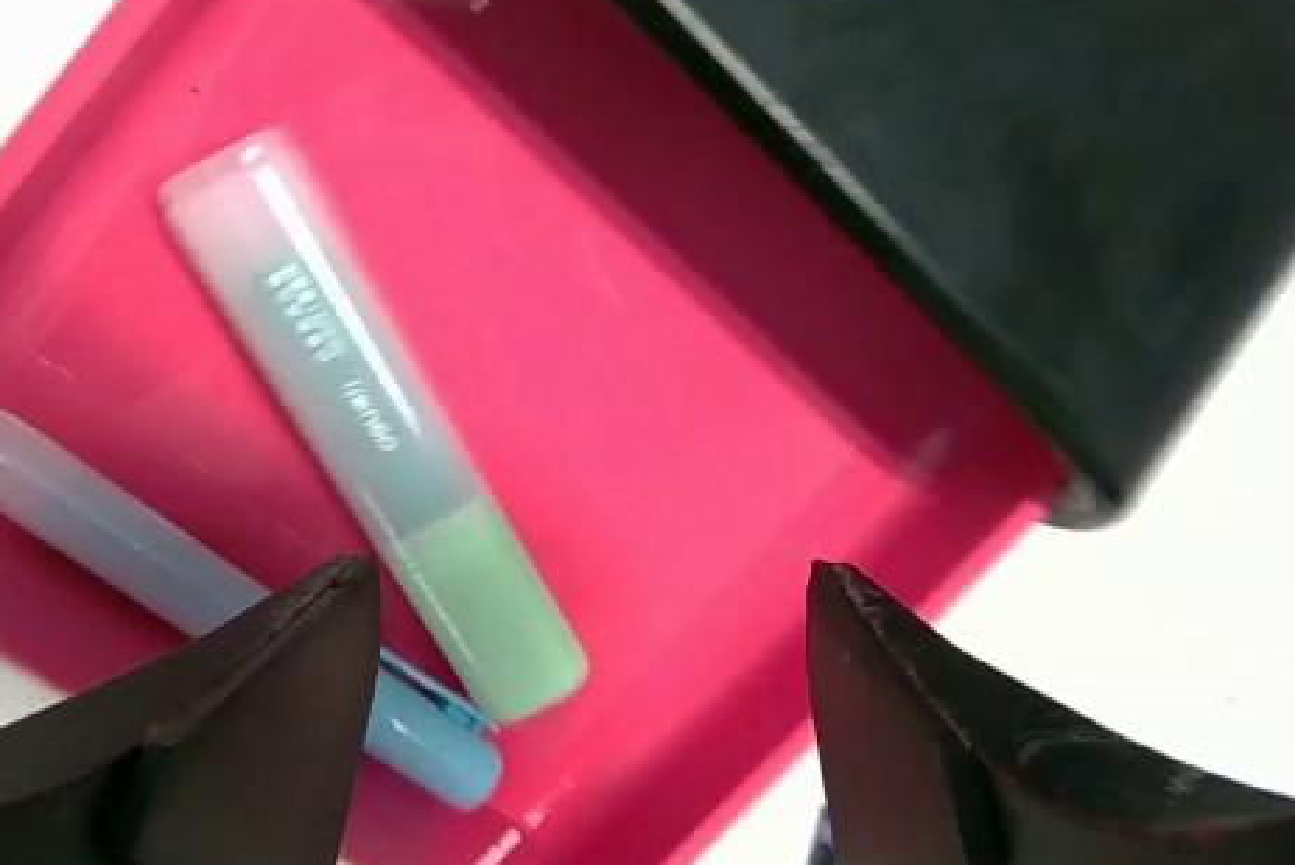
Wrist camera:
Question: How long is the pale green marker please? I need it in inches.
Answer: 5 in.

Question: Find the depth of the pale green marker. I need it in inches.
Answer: 7 in.

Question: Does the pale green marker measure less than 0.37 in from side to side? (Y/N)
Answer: N.

